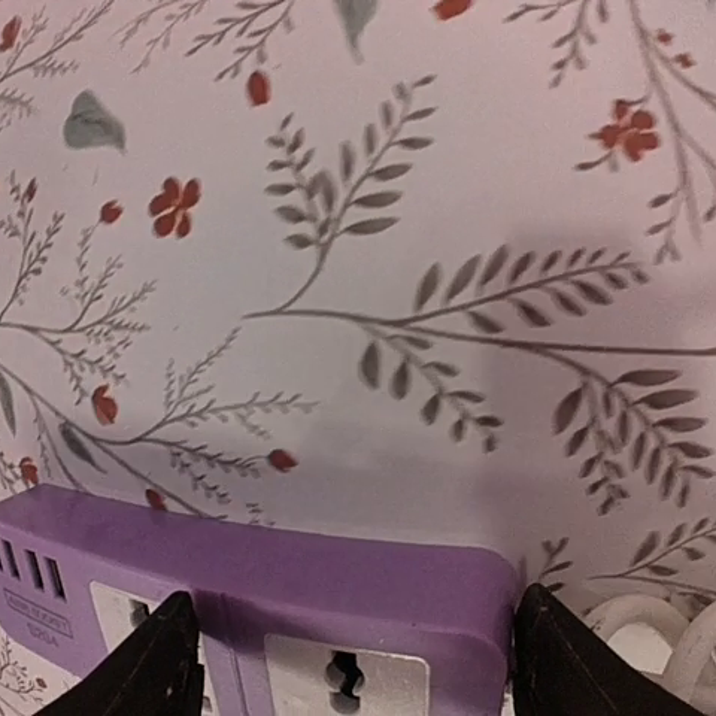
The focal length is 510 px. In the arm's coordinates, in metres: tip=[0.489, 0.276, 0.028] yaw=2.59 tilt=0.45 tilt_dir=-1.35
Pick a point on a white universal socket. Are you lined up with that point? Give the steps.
White universal socket: at (396, 689)
Spot straight below the gripper: (355, 617)
Error right in the picture ≈ 0.011 m
Error up in the picture ≈ -0.008 m
Picture right, in the arm's axes = (cos(yaw), sin(yaw)) = (cos(2.59), sin(2.59)) = (-0.852, 0.524)
Picture up, in the arm's axes = (-sin(yaw), cos(yaw)) = (-0.524, -0.852)
Move = error right × picture right + error up × picture up = 0.011 × (-0.852, 0.524) + (-0.008) × (-0.524, -0.852) = (-0.005, 0.013) m
Target = tip + move = (0.489, 0.276) + (-0.005, 0.013) = (0.484, 0.289) m
Length of the move = √((-0.005)² + 0.013²) = 0.014 m
Lined up (within 0.02 m)? 0.014 < 0.02, so yes
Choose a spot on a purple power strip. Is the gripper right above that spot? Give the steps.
Purple power strip: at (434, 604)
Spot straight below the gripper: (355, 617)
Error right in the picture ≈ 0.016 m
Error up in the picture ≈ 0.008 m
Picture right, in the arm's axes = (cos(yaw), sin(yaw)) = (cos(2.59), sin(2.59)) = (-0.852, 0.524)
Picture up, in the arm's axes = (-sin(yaw), cos(yaw)) = (-0.524, -0.852)
Move = error right × picture right + error up × picture up = 0.016 × (-0.852, 0.524) + 0.008 × (-0.524, -0.852) = (-0.018, 0.002) m
Target = tip + move = (0.489, 0.276) + (-0.018, 0.002) = (0.471, 0.278) m
Length of the move = √((-0.018)² + 0.002²) = 0.018 m
Lined up (within 0.02 m)? 0.018 < 0.02, so yes
